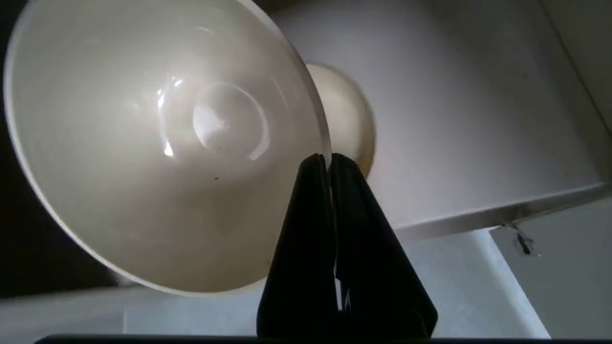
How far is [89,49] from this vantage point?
15.7 centimetres

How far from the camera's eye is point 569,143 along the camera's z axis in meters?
0.217

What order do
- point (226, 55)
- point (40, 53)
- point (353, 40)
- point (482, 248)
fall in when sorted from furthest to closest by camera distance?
point (482, 248) → point (353, 40) → point (226, 55) → point (40, 53)

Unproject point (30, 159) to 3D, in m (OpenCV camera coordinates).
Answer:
(-0.130, -0.006, 0.148)

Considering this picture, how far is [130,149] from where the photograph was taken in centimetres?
18.9

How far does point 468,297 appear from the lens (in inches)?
21.67

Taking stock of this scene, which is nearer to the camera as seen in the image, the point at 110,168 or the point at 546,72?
the point at 110,168

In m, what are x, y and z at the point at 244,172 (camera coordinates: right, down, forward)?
(-0.040, 0.001, 0.206)

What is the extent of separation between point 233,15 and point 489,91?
0.201 meters

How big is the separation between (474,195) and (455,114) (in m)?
0.065

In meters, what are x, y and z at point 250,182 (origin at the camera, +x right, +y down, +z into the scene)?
(-0.036, 0.007, 0.204)

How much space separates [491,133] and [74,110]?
0.888ft

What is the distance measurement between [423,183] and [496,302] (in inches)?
16.98

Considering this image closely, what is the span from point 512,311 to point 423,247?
16.8 centimetres

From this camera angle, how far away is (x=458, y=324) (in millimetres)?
545

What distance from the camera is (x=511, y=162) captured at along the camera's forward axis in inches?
8.94

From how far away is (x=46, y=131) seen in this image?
6.07 inches

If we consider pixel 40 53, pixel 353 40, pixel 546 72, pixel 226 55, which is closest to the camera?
pixel 40 53

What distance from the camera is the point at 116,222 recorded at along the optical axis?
17.4 cm

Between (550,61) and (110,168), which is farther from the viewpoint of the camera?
(550,61)

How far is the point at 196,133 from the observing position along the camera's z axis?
20.6 cm

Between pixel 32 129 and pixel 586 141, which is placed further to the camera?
pixel 586 141

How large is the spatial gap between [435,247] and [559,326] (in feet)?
0.739
